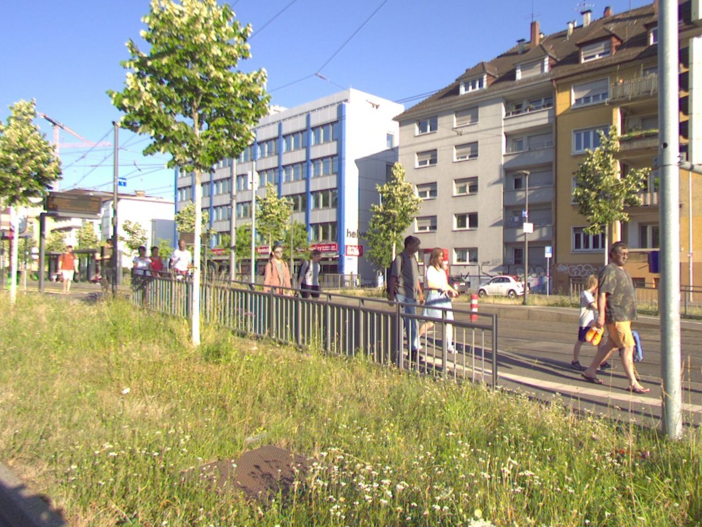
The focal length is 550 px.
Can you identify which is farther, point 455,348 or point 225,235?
point 225,235

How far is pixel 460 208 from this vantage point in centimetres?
4423

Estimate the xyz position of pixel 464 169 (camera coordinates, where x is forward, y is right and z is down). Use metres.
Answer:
(43.99, 9.19, -7.33)

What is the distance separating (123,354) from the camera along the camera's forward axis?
841 centimetres

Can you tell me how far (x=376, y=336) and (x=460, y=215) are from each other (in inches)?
1510

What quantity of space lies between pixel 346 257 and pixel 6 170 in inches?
1624

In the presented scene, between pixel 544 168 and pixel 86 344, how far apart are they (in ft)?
121

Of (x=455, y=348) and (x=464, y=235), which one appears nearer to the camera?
(x=455, y=348)

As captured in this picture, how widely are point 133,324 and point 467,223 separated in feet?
117

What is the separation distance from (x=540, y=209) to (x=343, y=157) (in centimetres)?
2204

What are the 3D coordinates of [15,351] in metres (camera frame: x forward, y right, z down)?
(9.31, -5.24, 1.34)

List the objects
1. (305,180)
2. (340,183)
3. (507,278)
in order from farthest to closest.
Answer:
1. (305,180)
2. (340,183)
3. (507,278)

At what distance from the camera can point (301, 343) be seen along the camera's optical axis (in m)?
8.48

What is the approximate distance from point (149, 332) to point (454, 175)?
3822cm

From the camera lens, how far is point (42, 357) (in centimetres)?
851

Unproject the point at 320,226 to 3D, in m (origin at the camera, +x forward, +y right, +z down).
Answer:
(57.78, -3.05, -3.70)

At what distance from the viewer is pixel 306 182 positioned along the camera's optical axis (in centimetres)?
5914

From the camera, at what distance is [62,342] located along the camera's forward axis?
9.71 meters

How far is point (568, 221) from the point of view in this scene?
37.3 m

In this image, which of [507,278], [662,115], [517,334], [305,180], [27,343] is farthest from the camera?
[305,180]

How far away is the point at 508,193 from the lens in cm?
4108

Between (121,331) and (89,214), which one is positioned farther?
(89,214)

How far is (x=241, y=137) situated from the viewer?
894cm
